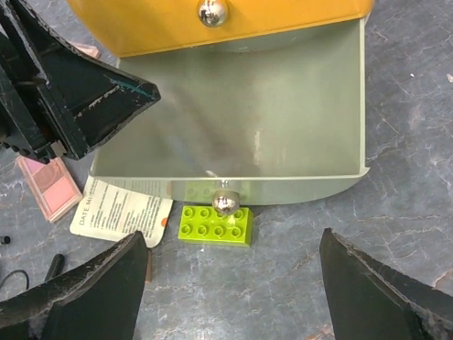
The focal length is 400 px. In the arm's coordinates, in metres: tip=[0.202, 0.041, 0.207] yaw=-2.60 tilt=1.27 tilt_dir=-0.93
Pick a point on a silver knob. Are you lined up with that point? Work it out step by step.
Silver knob: at (226, 197)
Spot straight below the gripper: (305, 300)
Gap right in the picture ≈ -0.051 m
Gap up in the picture ≈ 0.075 m
Picture right, in the arm's axes = (cos(yaw), sin(yaw)) = (cos(-2.60), sin(-2.60)) = (-0.857, -0.516)
Picture up, in the arm's axes = (-sin(yaw), cos(yaw)) = (0.516, -0.857)
Move = gap right × picture right + gap up × picture up = -0.051 × (-0.857, -0.516) + 0.075 × (0.516, -0.857) = (0.082, -0.038) m
Goal = tip + move = (0.202, 0.041) + (0.082, -0.038) = (0.284, 0.003) m
Length of the move = √(0.082² + (-0.038)²) = 0.090 m
Lined up (within 0.02 m)? 0.090 ≥ 0.02, so no
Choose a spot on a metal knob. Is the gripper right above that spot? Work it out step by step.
Metal knob: at (213, 5)
Spot straight below the gripper: (305, 300)
Gap right in the picture ≈ -0.033 m
Gap up in the picture ≈ 0.186 m
Picture right, in the arm's axes = (cos(yaw), sin(yaw)) = (cos(-2.60), sin(-2.60)) = (-0.857, -0.516)
Picture up, in the arm's axes = (-sin(yaw), cos(yaw)) = (0.516, -0.857)
Move = gap right × picture right + gap up × picture up = -0.033 × (-0.857, -0.516) + 0.186 × (0.516, -0.857) = (0.124, -0.142) m
Goal = tip + move = (0.202, 0.041) + (0.124, -0.142) = (0.326, -0.101) m
Length of the move = √(0.124² + (-0.142)²) = 0.189 m
Lined up (within 0.02 m)? 0.189 ≥ 0.02, so no
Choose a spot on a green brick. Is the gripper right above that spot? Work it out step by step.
Green brick: at (208, 227)
Spot straight below the gripper: (305, 300)
Gap right in the picture ≈ -0.080 m
Gap up in the picture ≈ 0.063 m
Picture right, in the arm's axes = (cos(yaw), sin(yaw)) = (cos(-2.60), sin(-2.60)) = (-0.857, -0.516)
Picture up, in the arm's axes = (-sin(yaw), cos(yaw)) = (0.516, -0.857)
Move = gap right × picture right + gap up × picture up = -0.080 × (-0.857, -0.516) + 0.063 × (0.516, -0.857) = (0.101, -0.013) m
Goal = tip + move = (0.202, 0.041) + (0.101, -0.013) = (0.303, 0.028) m
Length of the move = √(0.101² + (-0.013)²) = 0.102 m
Lined up (within 0.02 m)? 0.102 ≥ 0.02, so no
